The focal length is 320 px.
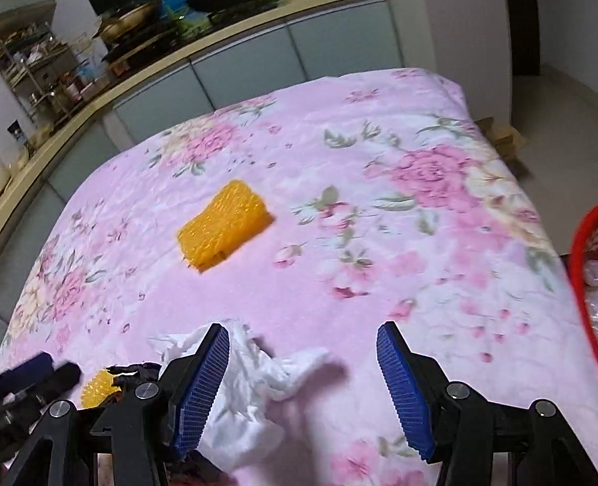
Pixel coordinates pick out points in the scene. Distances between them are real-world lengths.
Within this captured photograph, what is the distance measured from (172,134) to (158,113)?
29.58 inches

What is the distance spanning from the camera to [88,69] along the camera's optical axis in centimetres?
116.6

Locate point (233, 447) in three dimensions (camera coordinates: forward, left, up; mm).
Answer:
(114, 29, -88)

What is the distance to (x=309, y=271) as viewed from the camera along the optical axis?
0.216m

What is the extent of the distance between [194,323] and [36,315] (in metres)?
0.296

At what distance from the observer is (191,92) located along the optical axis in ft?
3.393

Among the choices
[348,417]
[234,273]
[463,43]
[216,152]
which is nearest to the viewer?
[348,417]

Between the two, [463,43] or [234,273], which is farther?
[463,43]

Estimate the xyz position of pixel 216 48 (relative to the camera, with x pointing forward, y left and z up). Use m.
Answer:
(0.936, 0.292, 0.689)

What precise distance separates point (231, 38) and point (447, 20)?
2.349ft

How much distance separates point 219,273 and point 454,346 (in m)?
0.178

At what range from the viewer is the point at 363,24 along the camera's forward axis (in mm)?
922

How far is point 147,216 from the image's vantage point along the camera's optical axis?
1.128 feet

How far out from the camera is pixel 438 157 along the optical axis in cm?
24.5

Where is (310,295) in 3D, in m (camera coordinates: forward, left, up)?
(0.204, -0.007, -0.034)

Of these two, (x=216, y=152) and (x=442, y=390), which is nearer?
(x=442, y=390)

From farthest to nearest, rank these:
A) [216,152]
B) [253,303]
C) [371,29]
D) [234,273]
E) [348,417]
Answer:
[371,29] → [216,152] → [234,273] → [253,303] → [348,417]

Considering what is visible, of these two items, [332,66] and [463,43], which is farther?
[332,66]

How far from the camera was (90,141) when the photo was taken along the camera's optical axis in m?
0.942

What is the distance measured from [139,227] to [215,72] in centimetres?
90.0

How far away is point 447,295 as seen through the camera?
167mm

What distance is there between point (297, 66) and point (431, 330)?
1112 mm

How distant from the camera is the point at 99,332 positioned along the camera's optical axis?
0.247 m
